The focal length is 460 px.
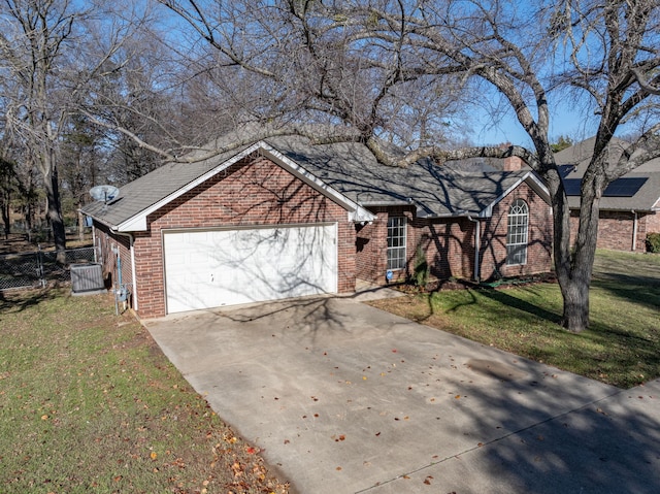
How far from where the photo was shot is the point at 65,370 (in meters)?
7.66

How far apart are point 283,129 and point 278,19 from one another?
1.90 meters

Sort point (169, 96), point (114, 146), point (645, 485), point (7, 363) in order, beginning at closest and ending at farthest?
point (645, 485)
point (7, 363)
point (169, 96)
point (114, 146)

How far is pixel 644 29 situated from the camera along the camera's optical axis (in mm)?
8023

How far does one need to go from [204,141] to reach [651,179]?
83.1 feet

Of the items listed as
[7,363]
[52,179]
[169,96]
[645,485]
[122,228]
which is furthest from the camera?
[52,179]

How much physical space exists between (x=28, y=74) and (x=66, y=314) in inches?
445

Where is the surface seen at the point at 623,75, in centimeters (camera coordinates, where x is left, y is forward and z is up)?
(-528, 833, 308)

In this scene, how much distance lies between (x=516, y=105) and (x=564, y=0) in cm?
225

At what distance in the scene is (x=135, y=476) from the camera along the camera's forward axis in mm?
4789

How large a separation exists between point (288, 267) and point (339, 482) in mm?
8163

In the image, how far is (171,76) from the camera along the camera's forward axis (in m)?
10.3

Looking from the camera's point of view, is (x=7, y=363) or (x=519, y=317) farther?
(x=519, y=317)

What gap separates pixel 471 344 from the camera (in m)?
9.27

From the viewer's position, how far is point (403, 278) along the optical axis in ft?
50.6

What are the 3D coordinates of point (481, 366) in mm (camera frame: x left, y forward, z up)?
(-2654, 8133, -2102)

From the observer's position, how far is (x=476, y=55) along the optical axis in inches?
380

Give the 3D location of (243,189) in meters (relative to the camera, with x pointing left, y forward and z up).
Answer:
(2.15, 11.55, 1.44)

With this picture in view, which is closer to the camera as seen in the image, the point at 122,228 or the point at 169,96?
the point at 122,228

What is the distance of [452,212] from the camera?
14852 mm

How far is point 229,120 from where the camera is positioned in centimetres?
952

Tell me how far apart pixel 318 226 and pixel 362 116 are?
455 cm

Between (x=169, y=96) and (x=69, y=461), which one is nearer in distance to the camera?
(x=69, y=461)
